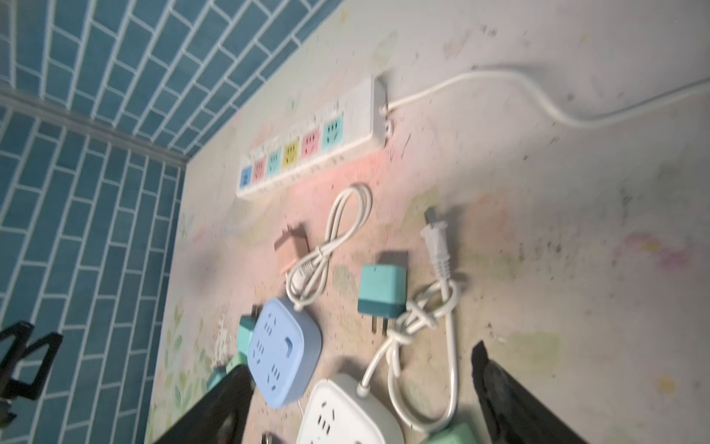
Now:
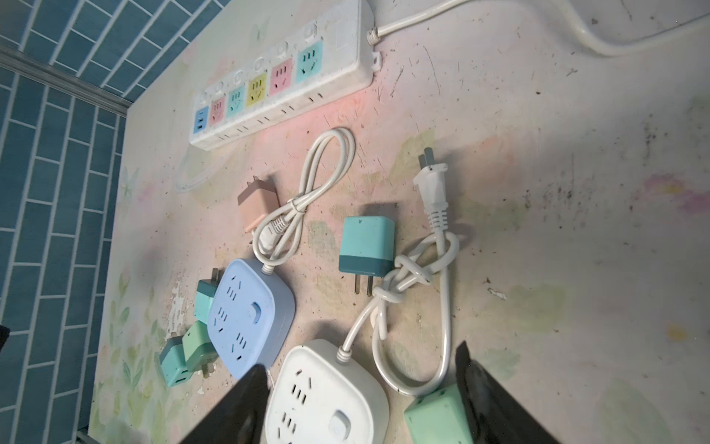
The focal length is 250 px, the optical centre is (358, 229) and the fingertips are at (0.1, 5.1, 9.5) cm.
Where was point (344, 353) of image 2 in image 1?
[363, 388]
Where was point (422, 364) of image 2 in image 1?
[433, 401]
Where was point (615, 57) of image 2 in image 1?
[587, 130]
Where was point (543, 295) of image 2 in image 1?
[539, 341]
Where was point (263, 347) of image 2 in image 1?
[294, 378]
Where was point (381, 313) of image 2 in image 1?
[395, 353]
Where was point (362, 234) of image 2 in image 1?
[377, 281]
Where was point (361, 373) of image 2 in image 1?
[378, 407]
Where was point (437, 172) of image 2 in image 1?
[438, 229]
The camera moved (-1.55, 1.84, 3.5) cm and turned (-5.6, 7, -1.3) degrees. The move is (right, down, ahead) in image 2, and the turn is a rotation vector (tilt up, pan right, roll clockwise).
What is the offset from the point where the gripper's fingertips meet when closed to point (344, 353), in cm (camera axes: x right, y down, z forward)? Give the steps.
Same point in image 1: (363, 388)
Lens distortion: small
Corrected for the turn = (363, 388) rotated by (5.6, -7, 1.3) degrees = (330, 356)
Disparity in x = 330 − 344 = -14 px
Pixels from centre = 330 − 358 = -28 px
Depth = (focal length × move right − pixels from centre × move ahead) ÷ disparity = (250 × (-1.55) − (-28) × 3.5) ÷ (-14) = (-387.5 − (-98)) ÷ (-14) = -289.5 ÷ (-14) = 20.7 cm
Right of the camera ≈ -1.2 cm
Down from the camera ≈ 9.5 cm
From the fingertips = (right, down, depth) − fingertips = (-1.2, 9.5, 20.7) − (0.1, 5.1, 9.5) = (-1.3, 4.4, 11.2) cm
Between the fingers? no
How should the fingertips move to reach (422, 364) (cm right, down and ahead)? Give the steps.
Same point in image 1: (433, 401)
Lens distortion: small
Corrected for the turn = (433, 401) rotated by (5.6, -7, 1.3) degrees = (394, 364)
Disparity in x = 394 − 422 = -28 px
Pixels from centre = 394 − 358 = 36 px
Depth = (focal length × move right − pixels from centre × move ahead) ÷ disparity = (250 × (-1.55) − 36 × 3.5) ÷ (-28) = (-387.5 − 126) ÷ (-28) = -513.5 ÷ (-28) = 18.3 cm
Right of the camera ≈ 4.7 cm
Down from the camera ≈ 9.2 cm
From the fingertips = (right, down, depth) − fingertips = (4.7, 9.2, 18.3) − (0.1, 5.1, 9.5) = (4.6, 4.1, 8.8) cm
Between the fingers? no
